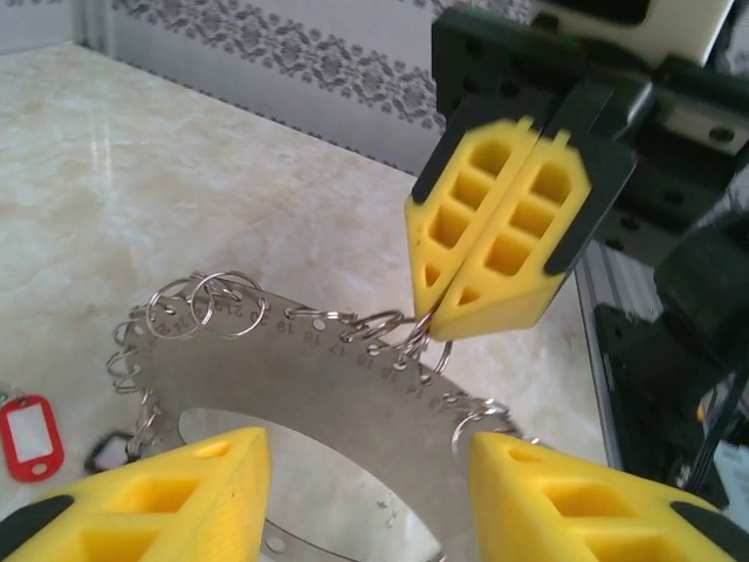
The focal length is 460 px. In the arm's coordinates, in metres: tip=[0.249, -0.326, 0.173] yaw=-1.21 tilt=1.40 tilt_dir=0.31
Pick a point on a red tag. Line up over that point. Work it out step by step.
Red tag: at (29, 436)
Going straight down, the gripper lands: below the image
Error right in the image ~ -0.130 m
Error up in the image ~ 0.079 m
Image right, in the arm's axes = (cos(yaw), sin(yaw)) = (cos(-1.21), sin(-1.21)) = (0.353, -0.936)
Image up, in the arm's axes = (-sin(yaw), cos(yaw)) = (0.936, 0.353)
Move = error right * image right + error up * image up = -0.130 * (0.353, -0.936) + 0.079 * (0.936, 0.353) = (0.028, 0.150) m
Target = tip + move = (0.249, -0.326) + (0.028, 0.150) = (0.277, -0.176) m
Distance to move = sqrt(0.028**2 + 0.150**2) = 0.153 m
Lined up before the move (within 0.02 m)? 0.153 >= 0.02, so no
